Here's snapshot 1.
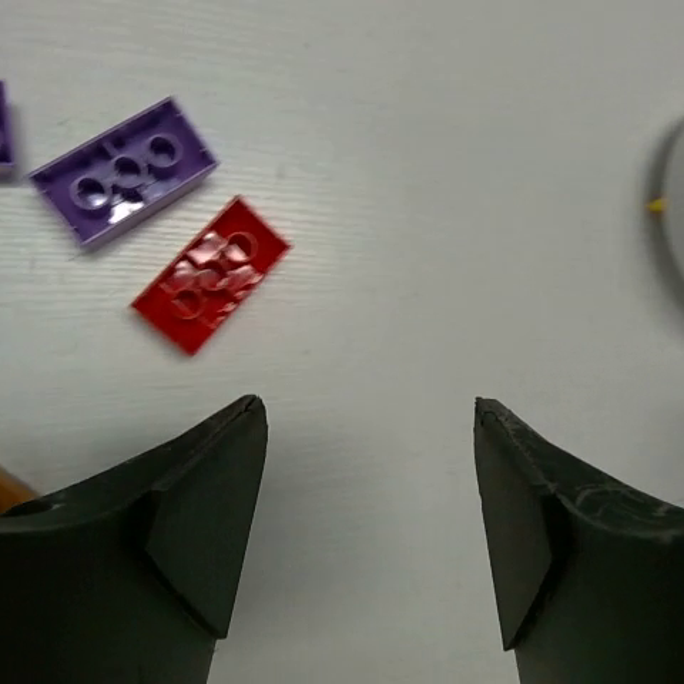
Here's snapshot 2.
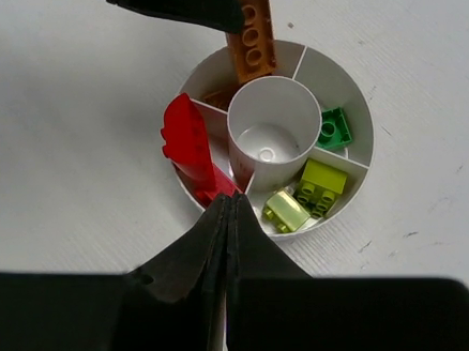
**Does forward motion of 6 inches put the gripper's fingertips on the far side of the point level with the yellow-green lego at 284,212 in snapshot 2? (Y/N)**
Y

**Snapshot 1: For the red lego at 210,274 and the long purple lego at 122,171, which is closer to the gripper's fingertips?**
red lego

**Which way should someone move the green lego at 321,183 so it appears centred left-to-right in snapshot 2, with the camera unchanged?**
left

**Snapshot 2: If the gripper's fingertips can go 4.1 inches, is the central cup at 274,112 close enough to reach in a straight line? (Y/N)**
N

